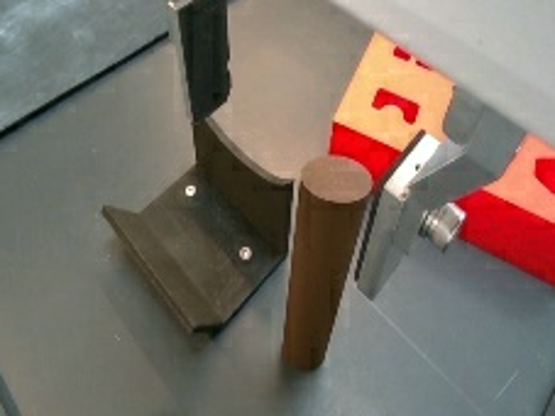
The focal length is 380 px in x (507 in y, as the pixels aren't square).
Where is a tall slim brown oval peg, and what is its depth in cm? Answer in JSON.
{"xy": [333, 194], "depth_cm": 17.8}
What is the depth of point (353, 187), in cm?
18.0
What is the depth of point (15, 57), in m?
0.468
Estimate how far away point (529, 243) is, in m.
0.323
